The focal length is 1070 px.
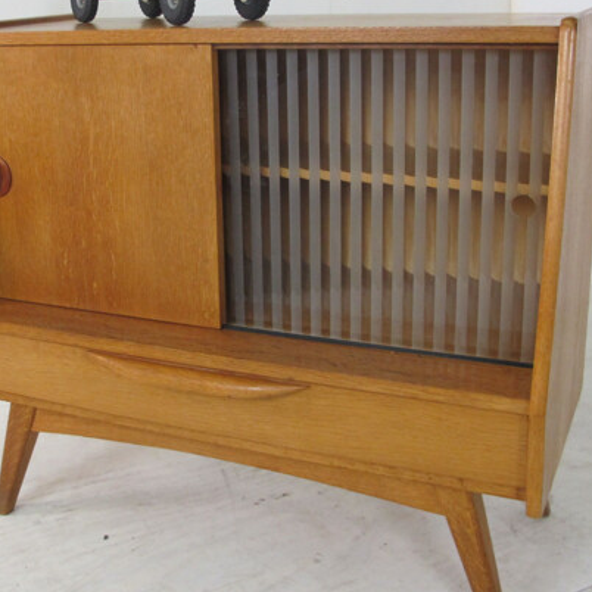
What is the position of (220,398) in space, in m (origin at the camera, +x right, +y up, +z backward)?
(-0.11, -0.15, -1.62)

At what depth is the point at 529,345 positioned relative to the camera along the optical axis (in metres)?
1.52

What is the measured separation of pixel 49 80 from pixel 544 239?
788 mm

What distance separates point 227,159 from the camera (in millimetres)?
1643

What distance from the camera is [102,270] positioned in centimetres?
173

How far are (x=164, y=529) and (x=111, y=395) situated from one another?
34 cm

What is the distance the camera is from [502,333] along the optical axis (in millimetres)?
1534

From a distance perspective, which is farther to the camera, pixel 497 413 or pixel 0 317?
pixel 0 317

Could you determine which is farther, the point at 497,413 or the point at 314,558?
the point at 314,558

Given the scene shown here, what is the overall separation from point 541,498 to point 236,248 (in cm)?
58

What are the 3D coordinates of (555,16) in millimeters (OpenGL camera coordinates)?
(363, 392, -1534)

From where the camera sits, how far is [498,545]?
1.87 m

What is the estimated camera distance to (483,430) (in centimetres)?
146

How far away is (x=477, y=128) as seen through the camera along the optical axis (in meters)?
1.48

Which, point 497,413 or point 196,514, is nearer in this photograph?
point 497,413

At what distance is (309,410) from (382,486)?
160mm

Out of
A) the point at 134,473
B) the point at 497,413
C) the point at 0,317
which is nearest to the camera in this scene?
the point at 497,413

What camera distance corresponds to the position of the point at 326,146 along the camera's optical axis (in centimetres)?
160

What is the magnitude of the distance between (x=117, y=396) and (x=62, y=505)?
0.42 m

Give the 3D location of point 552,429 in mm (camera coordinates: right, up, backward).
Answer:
(353, -183, -1527)

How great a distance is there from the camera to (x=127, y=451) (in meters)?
2.24

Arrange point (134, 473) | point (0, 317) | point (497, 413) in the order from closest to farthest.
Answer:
point (497, 413) → point (0, 317) → point (134, 473)

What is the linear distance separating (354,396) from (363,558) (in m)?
0.43
